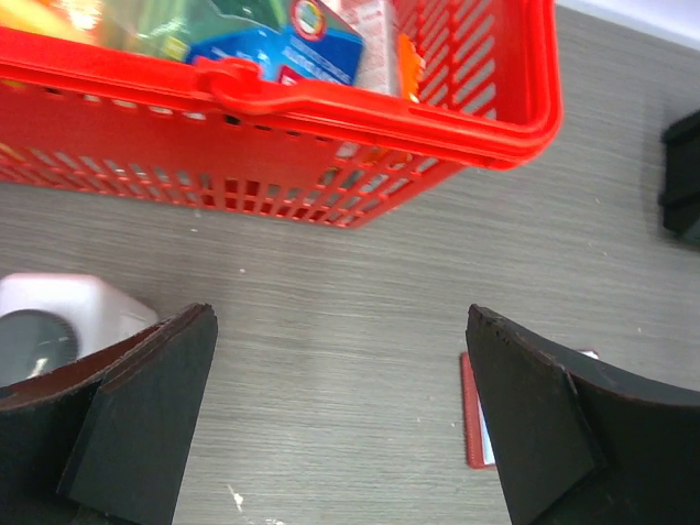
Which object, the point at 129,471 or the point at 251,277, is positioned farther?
the point at 251,277

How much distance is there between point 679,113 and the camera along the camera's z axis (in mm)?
564

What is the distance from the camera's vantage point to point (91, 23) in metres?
0.197

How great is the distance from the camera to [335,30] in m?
0.258

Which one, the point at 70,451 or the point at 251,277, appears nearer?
the point at 70,451

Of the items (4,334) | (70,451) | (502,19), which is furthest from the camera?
(502,19)

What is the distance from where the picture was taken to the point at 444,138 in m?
0.182

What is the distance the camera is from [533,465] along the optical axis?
0.322ft

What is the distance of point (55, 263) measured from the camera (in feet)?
1.141

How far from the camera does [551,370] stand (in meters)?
0.089

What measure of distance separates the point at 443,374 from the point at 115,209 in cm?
32.8

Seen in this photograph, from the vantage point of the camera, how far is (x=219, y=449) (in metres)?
0.346

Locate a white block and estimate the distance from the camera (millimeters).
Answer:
(63,312), 197 millimeters

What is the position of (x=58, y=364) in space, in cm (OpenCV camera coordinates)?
(-12.7, 4.4, 18.6)

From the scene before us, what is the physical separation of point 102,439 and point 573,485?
89 mm

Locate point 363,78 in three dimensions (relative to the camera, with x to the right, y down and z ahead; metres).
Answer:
(0.009, -0.123, 0.290)

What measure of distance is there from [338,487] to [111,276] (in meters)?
0.258

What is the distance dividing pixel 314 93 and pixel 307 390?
0.273 metres
